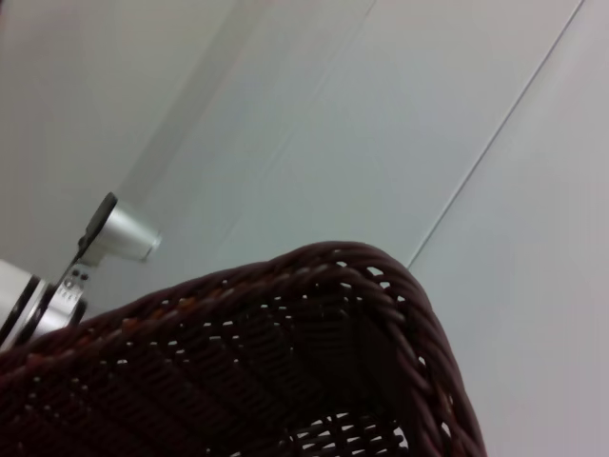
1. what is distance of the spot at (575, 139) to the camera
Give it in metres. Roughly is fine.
Around 0.53 metres
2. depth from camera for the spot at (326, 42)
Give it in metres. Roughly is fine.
Around 0.89 metres
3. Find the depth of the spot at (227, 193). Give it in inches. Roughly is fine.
Around 35 inches
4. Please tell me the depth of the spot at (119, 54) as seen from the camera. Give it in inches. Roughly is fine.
Around 41 inches
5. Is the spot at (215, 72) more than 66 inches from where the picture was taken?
No
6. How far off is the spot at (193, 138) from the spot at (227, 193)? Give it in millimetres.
Around 201 millimetres
